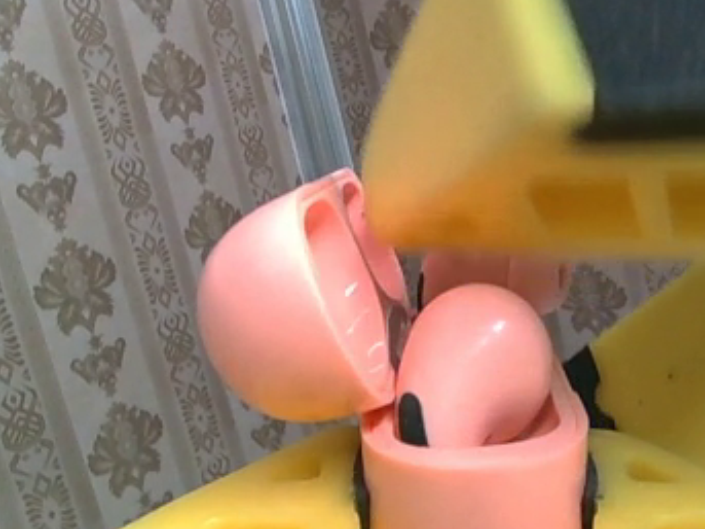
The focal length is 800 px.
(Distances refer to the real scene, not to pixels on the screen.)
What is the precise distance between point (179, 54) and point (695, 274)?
2.076 feet

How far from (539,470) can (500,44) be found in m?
0.035

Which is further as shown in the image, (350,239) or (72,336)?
(72,336)

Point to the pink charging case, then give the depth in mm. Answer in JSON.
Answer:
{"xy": [473, 511], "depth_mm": 66}

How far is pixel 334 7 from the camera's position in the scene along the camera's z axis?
2.567 ft

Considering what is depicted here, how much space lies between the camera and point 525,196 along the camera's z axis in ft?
0.225

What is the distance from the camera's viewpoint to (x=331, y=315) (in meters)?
0.067

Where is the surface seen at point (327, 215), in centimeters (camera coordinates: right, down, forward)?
(-0.2, -0.5, 8.6)

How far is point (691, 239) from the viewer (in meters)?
0.069

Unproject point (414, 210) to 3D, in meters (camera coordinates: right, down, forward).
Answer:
(0.006, -0.005, 0.078)

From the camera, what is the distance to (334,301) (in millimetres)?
70

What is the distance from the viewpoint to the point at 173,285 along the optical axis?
2.329 feet

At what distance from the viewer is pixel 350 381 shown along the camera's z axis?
2.69 inches

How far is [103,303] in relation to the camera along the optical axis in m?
0.660

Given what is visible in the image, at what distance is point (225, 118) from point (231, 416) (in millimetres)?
271

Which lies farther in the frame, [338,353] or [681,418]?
[681,418]

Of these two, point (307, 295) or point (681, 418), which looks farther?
point (681, 418)

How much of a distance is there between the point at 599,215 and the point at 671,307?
0.096 meters
